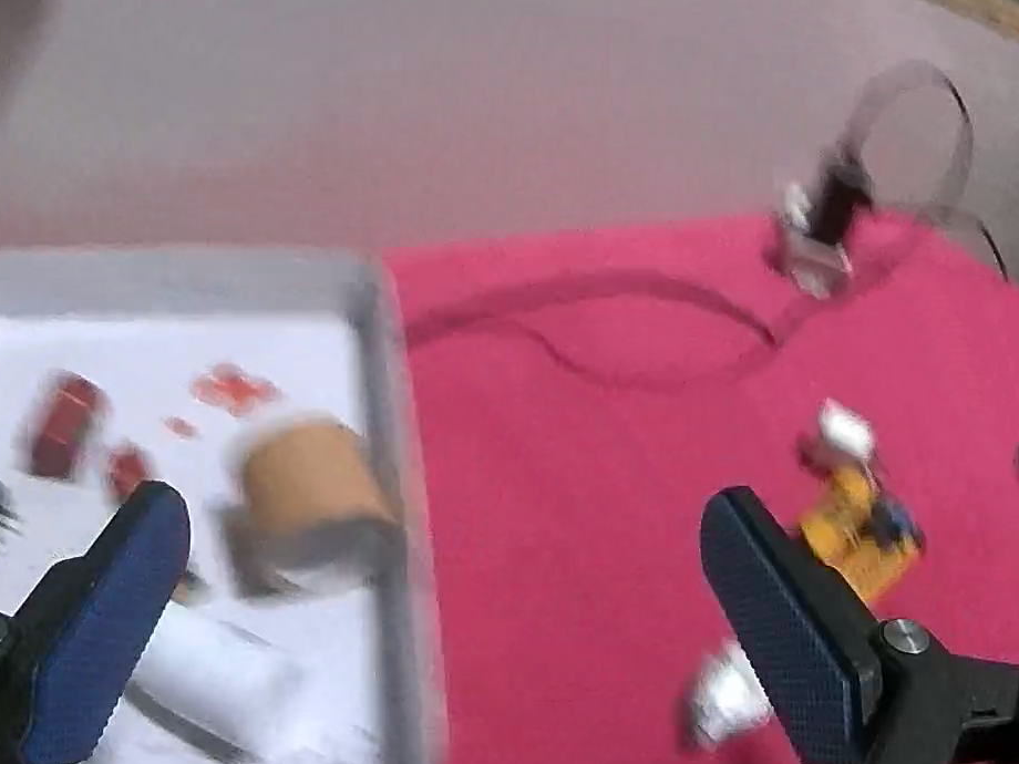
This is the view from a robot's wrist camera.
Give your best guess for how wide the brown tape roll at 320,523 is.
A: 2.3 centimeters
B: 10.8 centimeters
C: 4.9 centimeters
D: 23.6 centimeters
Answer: C
